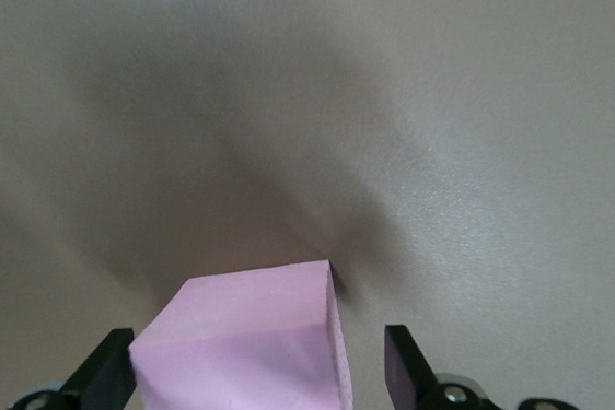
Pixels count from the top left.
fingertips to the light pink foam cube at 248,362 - 1.6 in
